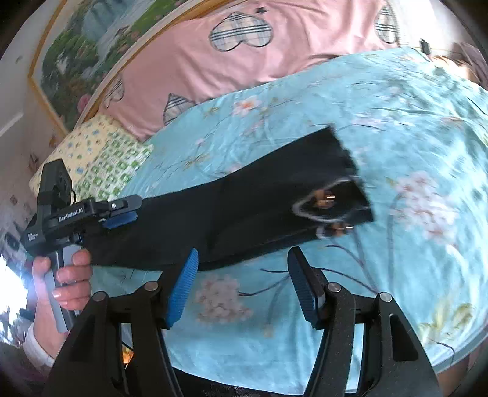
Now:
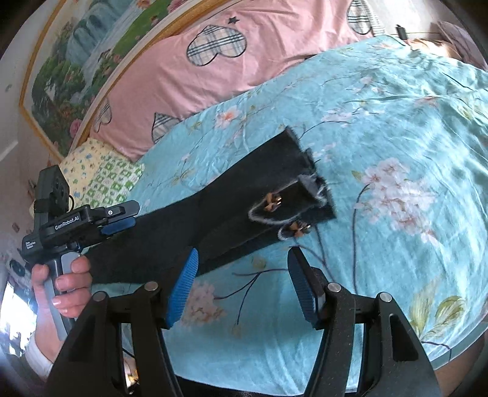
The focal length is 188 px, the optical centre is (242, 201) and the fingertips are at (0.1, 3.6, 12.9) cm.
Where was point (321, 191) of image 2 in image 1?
[365, 193]
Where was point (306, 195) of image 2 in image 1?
[358, 196]
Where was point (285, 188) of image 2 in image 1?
[333, 186]
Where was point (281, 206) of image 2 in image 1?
[332, 204]
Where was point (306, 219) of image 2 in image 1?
[349, 219]
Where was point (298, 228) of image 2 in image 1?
[338, 228]
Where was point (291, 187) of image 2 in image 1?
[343, 186]
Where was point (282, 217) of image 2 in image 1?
[333, 215]
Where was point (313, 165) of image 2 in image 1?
[355, 167]
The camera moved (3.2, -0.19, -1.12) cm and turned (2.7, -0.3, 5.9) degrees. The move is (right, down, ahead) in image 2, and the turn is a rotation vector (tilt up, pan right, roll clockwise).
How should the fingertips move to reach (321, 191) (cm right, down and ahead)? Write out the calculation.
In image 1: (365, 193)
Lens distortion: too large to triangulate
Estimated depth ≈ 12.5 cm
Right of the camera ≈ 5.6 cm
Down from the camera ≈ -0.7 cm
From the fingertips = (right, down, depth) - fingertips = (5.6, -0.7, 12.5) - (0.1, 3.6, 12.9) = (5.5, -4.3, -0.4) cm
Would the fingertips close on that exact spot? no
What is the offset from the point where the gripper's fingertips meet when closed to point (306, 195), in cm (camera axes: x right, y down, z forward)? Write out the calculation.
In image 1: (358, 196)
Lens distortion: too large to triangulate
Estimated depth ≈ 11.1 cm
Right of the camera = (x - centre x) * depth / focal length = (306 - 242) * 11.1 / 188 = 3.8 cm
Down from the camera = (y - centre y) * depth / focal length = (195 - 201) * 11.1 / 188 = -0.4 cm
From the fingertips = (right, down, depth) - fingertips = (3.8, -0.4, 11.1) - (0.1, 3.6, 12.9) = (3.7, -4.0, -1.8) cm
Would the fingertips close on that exact spot? no
